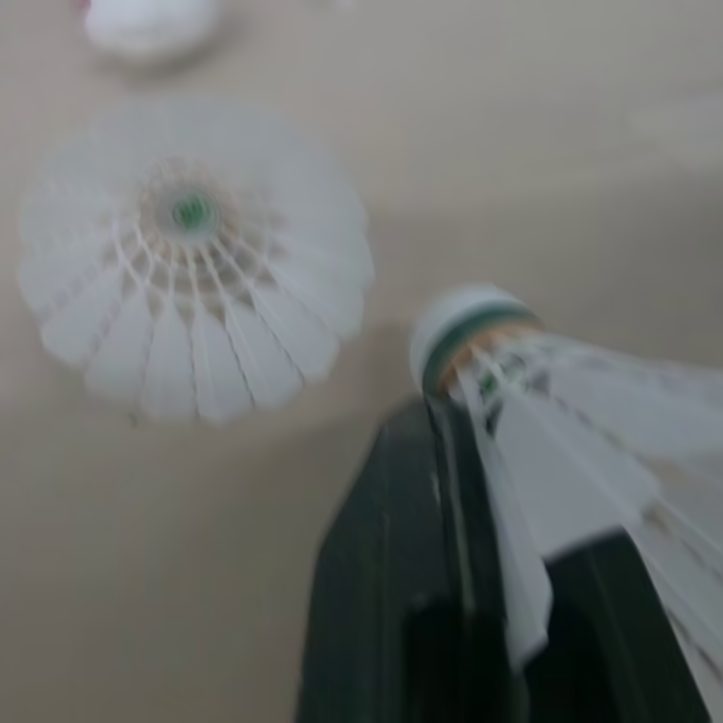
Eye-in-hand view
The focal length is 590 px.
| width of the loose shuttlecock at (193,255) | 7.0 centimeters |
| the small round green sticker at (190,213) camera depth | 13.6 centimeters |
